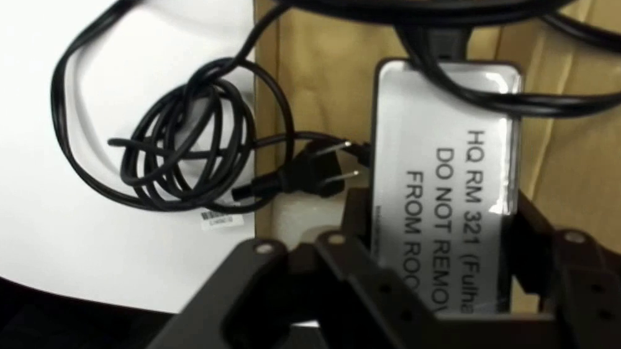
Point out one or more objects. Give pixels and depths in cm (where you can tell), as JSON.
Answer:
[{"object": "barcode tag", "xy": [222, 218], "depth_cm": 29.2}, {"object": "black cable", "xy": [417, 11]}, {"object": "plug", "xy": [312, 175], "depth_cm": 26.5}, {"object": "coil", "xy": [189, 154], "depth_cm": 25.9}, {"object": "connector", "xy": [449, 42], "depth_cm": 13.5}]

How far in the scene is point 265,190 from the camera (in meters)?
0.265

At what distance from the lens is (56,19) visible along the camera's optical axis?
241mm

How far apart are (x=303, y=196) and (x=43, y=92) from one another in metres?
0.155

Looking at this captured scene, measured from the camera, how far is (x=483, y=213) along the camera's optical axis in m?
0.139

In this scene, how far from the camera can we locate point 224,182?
0.252 metres

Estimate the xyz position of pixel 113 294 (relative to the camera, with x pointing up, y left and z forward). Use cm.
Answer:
(-8.3, 13.5, 32.9)

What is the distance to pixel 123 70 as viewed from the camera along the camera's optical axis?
252mm

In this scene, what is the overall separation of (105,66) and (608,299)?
0.817 ft

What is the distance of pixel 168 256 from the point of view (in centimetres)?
31.0

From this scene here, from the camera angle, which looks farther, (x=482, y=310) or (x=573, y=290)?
(x=482, y=310)

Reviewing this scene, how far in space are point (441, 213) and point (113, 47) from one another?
0.195 meters

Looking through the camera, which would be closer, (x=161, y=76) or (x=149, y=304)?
(x=161, y=76)

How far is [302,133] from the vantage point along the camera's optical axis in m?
0.256

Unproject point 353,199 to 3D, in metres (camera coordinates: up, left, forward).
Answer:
(-0.008, -0.014, 0.150)

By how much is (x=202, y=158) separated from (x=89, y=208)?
8.8 cm

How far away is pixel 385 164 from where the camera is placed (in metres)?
0.143
